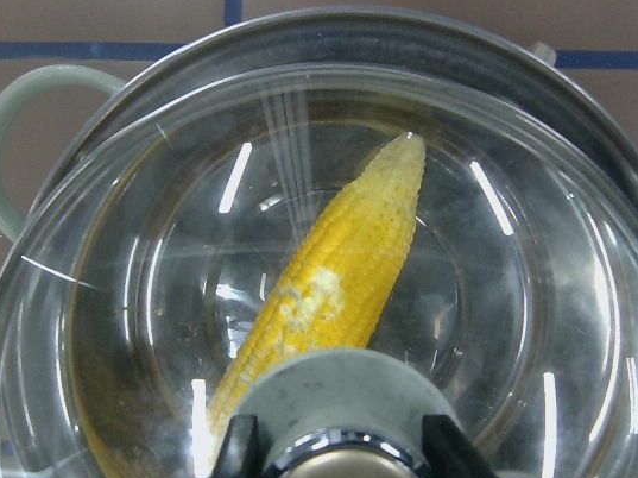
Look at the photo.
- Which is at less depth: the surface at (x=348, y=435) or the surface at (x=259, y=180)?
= surface at (x=348, y=435)
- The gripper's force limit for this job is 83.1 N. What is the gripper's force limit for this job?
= The gripper's force limit is 83.1 N.
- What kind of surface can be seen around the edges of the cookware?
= It is a brownish surface crossed by dark blue lines, like tiles.
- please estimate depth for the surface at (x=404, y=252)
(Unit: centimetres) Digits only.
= 23.5
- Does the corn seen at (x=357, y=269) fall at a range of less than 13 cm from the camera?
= no
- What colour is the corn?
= The corn is yellow.
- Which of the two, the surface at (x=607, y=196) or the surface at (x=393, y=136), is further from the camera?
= surface at (x=393, y=136)
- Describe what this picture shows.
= A gripper reaches toward the knob of a clear lid on a metal pot, with an ear of corn visible through the lid.
